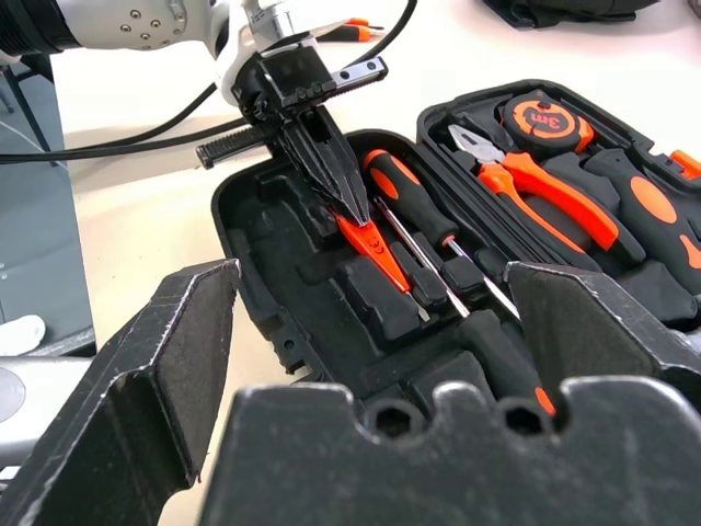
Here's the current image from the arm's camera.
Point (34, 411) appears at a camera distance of 32.7 cm.
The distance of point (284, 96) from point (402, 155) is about 10.1 cm.
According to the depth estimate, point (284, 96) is 22.5 cm from the camera.
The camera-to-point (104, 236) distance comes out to 27.3 cm.
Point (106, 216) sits 28.3 cm from the camera.
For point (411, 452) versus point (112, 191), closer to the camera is point (411, 452).
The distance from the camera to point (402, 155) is 29.6 cm.
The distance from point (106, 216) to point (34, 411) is 17.0 cm.
